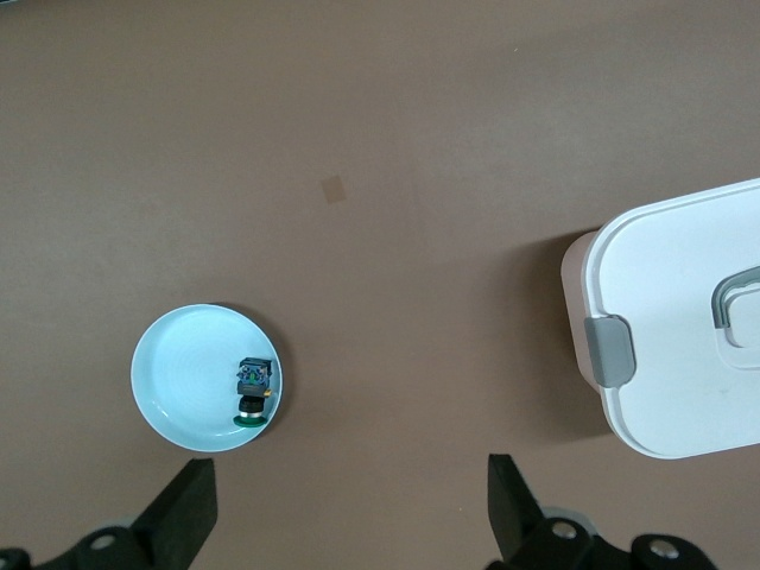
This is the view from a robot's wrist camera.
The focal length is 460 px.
1. The light blue plate width (millimeters)? Digits only.
182
